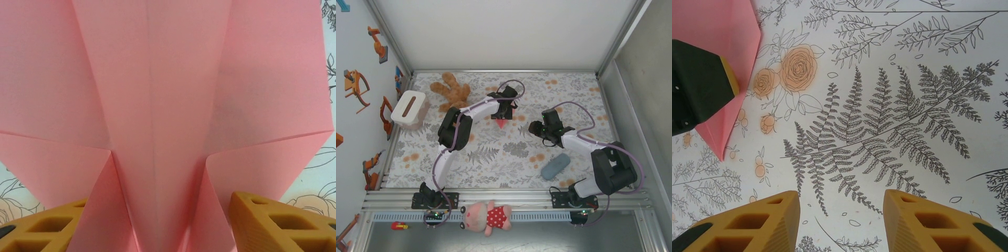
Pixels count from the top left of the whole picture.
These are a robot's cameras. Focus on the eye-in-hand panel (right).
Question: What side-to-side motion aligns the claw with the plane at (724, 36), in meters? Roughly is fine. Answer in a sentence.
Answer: The left-right offset of the plane at (724, 36) with respect to the end effector is 0.13 meters to the left.

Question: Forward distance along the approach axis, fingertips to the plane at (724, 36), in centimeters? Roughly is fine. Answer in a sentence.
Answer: Along the tool axis, the plane at (724, 36) sits beyond the tool tip by 17 centimeters.

